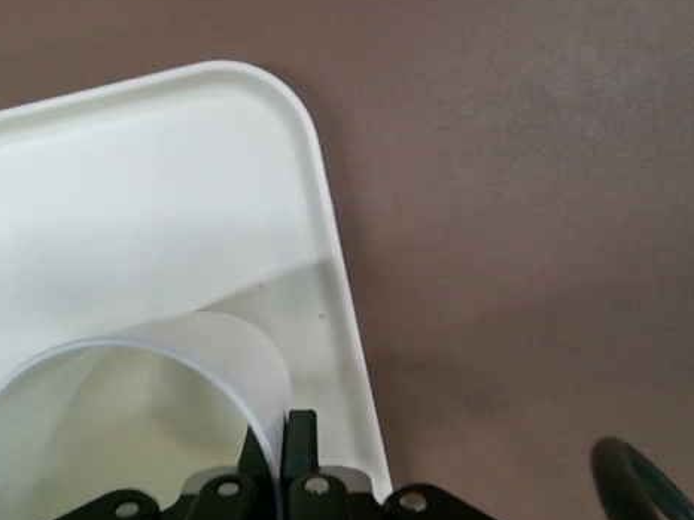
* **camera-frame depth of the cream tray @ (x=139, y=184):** 20 cm
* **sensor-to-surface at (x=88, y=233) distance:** 20 cm
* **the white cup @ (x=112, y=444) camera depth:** 18 cm
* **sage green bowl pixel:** not in frame
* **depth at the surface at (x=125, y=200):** 20 cm
